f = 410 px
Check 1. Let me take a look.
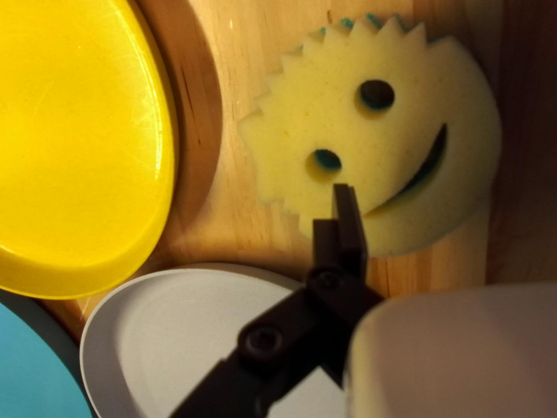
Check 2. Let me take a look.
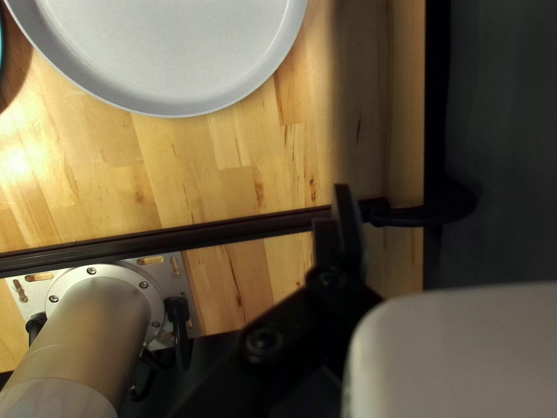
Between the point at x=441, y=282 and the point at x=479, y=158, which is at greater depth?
The point at x=441, y=282 is the farther one.
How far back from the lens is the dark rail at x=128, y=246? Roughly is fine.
Depth: 18 in.
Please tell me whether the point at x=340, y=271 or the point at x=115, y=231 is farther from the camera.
Farther: the point at x=115, y=231
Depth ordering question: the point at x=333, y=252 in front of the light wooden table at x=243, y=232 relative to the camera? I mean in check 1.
Yes
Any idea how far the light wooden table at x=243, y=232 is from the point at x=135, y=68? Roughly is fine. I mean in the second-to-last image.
Straight line: 4 in.
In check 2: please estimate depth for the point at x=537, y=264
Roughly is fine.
It's about 16 in away.
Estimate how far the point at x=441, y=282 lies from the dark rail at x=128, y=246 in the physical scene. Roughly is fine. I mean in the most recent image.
Approximately 17 in.
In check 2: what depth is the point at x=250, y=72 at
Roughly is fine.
It's 15 in away.
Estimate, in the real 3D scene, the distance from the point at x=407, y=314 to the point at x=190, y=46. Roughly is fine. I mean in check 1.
Roughly 7 in in a straight line.
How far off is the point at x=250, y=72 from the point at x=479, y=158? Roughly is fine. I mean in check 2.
It's about 11 in.
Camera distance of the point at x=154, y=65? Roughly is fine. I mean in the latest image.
I'd say 15 in.
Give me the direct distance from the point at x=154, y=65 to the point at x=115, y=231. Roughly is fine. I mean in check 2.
Best guess: 7 in.
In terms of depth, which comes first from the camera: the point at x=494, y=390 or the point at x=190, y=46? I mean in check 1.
The nearer one is the point at x=494, y=390.
